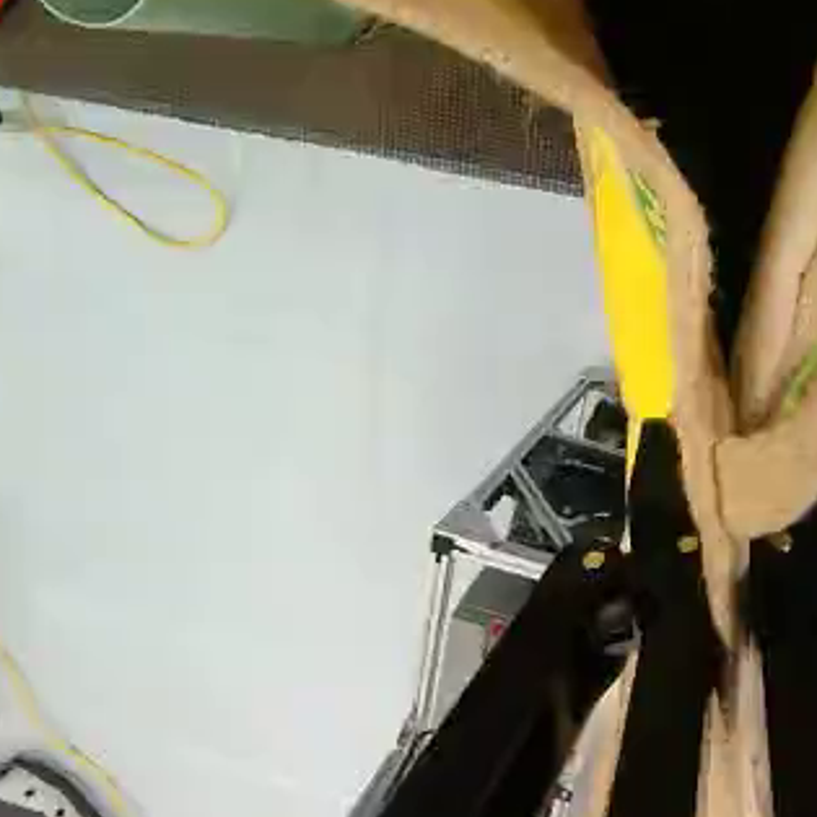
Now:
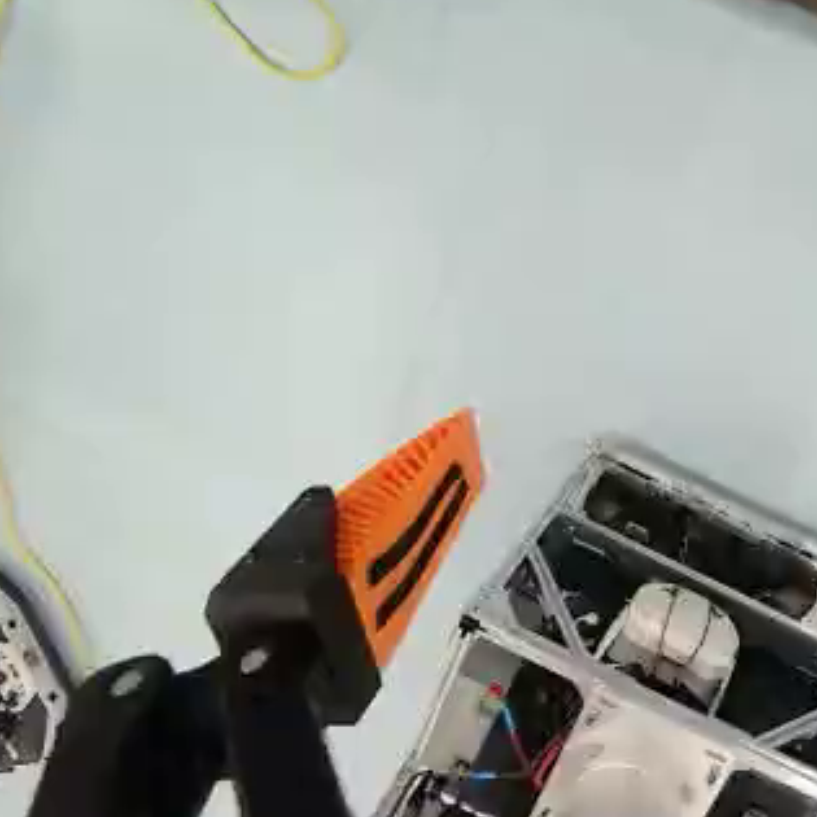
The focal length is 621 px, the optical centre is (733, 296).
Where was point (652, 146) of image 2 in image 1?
[553, 246]
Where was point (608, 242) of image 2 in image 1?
[533, 348]
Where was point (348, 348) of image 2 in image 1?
[307, 499]
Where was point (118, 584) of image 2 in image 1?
[150, 757]
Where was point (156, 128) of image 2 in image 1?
[74, 322]
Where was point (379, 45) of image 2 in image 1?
[264, 199]
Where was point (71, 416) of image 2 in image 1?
[66, 608]
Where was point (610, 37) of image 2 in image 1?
hidden
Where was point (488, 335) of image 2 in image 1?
[438, 461]
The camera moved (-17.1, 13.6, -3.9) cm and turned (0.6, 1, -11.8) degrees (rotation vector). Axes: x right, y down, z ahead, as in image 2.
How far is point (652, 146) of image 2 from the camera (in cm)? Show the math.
Same point in image 1: (553, 246)
Lens distortion: small
Without the rotation = (553, 246) rotated by (-0.6, -1, 11.8) degrees = (555, 215)
Disparity in x = 555 - 652 = -97 px
Pixels from centre = 555 - 733 = -178 px
Depth = (focal length · move right - pixels from centre · move ahead) / disparity = (621 · (-17.1) - (-178) · (-3.9)) / (-97) = (-10619.1 - 694.2) / (-97) = -11313.3 / (-97) = 116.6 cm
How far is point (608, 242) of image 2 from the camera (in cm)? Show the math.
Same point in image 1: (533, 348)
Lens distortion: small
Without the rotation = (533, 348) rotated by (-0.6, -1, 11.8) degrees = (514, 311)
Disparity in x = 514 - 608 = -94 px
Pixels from centre = 514 - 733 = -219 px
Depth = (focal length · move right - pixels from centre · move ahead) / disparity = (621 · (-17.1) - (-219) · (-3.9)) / (-94) = (-10619.1 - 854.1) / (-94) = -11473.2 / (-94) = 122.1 cm
